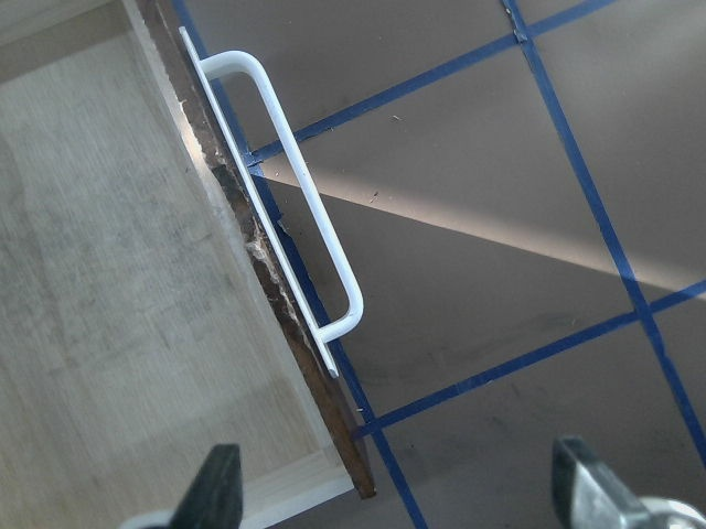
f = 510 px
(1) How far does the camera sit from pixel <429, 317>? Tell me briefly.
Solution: Its depth is about 0.417 meters.
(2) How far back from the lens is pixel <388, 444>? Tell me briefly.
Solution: Roughly 0.425 meters.
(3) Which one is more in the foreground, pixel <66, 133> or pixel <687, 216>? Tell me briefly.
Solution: Pixel <66, 133> is closer.
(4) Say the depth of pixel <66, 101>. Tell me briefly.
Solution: Close to 0.303 meters.
